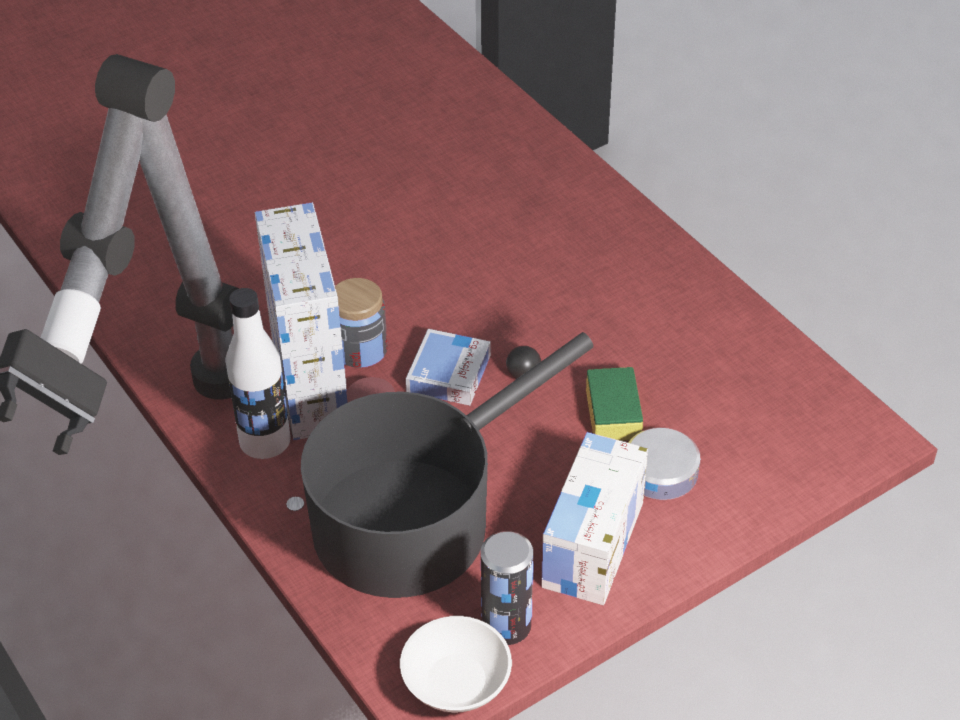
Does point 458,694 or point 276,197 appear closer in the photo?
point 458,694

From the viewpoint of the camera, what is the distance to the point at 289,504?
1.938 meters

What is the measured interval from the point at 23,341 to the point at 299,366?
331mm

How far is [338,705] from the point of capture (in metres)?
2.699

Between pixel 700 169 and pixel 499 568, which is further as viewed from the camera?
pixel 700 169

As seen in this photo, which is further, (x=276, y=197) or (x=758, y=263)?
(x=758, y=263)

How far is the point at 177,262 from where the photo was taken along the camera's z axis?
6.223 feet

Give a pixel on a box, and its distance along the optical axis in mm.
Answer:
(594, 518), 1801 mm

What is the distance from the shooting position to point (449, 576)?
6.079ft

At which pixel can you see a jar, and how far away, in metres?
(361,322), 2.030 metres

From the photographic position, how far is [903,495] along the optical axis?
9.787 ft

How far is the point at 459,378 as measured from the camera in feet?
6.691

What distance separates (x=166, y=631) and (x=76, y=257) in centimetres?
114.6

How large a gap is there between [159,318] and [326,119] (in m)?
0.438

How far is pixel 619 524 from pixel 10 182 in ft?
3.394

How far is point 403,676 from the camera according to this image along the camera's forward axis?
68.53 inches

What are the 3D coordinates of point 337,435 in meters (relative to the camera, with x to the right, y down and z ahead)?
(-0.158, 0.084, 1.908)

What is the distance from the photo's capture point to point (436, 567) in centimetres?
182.6

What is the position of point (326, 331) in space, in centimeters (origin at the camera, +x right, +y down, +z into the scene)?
(-16.9, -3.1, 189.3)
